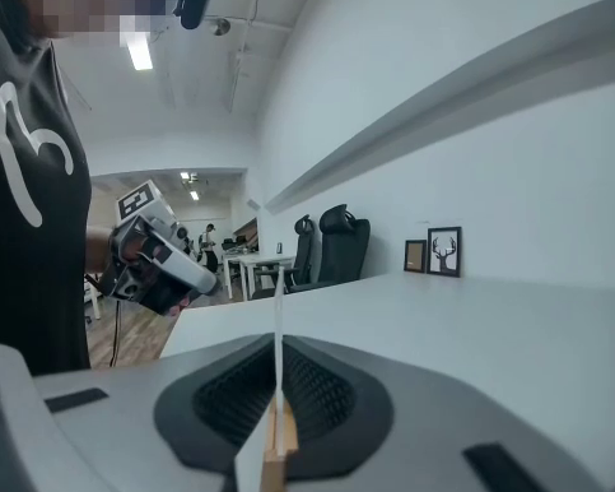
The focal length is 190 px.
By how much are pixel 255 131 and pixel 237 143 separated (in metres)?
0.36

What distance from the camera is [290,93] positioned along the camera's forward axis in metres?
1.51

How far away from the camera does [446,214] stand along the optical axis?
2.331 ft

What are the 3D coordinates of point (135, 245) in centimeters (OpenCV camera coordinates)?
(-21.1, 0.0, 18.6)

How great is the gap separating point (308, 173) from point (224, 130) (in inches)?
76.72

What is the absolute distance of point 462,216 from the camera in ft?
2.13

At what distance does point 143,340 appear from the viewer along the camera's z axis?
1411mm

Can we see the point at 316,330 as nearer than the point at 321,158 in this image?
Yes

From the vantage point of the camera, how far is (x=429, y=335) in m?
0.32

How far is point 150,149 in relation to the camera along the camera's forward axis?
1991mm

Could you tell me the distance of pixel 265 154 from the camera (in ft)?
7.71

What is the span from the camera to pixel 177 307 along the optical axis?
0.685 feet

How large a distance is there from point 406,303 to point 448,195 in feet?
1.68

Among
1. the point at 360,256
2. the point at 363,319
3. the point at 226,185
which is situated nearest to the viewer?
the point at 363,319

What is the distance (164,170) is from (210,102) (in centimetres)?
128.8

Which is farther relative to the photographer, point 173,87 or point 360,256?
point 173,87

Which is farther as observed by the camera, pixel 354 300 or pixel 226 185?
pixel 226 185

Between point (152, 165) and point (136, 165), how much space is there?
0.738 ft

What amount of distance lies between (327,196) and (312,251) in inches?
19.05

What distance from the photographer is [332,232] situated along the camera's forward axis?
1.25 meters

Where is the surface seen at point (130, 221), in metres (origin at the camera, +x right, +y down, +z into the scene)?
(-0.217, -0.030, 0.181)

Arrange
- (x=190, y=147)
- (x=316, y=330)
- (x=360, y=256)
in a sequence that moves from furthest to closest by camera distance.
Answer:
(x=190, y=147) > (x=360, y=256) > (x=316, y=330)

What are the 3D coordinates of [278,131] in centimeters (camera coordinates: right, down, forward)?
(-29.9, -123.4, 188.1)
